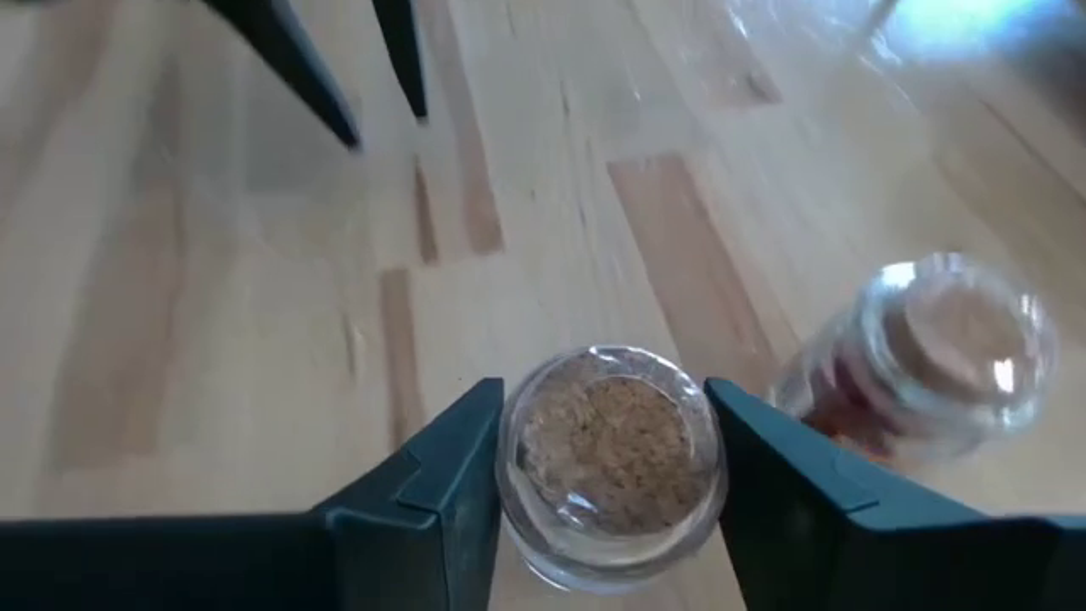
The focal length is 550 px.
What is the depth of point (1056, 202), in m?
0.210
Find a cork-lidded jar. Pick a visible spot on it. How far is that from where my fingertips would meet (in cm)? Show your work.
Where the fingertips would meet: pixel (606, 403), depth: about 10.9 cm
Cork-lidded jar: pixel (608, 467), depth: about 8.5 cm
Ahead = object depth - fingertip depth = 8.5 - 10.9 = -2.4 cm
Right of the fingertips: about -0.2 cm
Down from the fingertips: about 0.6 cm
Straight-line distance = sqrt(ahead^2 + right^2 + down^2) = sqrt((-2.4)^2 + (-0.2)^2 + 0.6^2) = 2.5 cm
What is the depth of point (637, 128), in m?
0.221
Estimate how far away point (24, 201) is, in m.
0.188
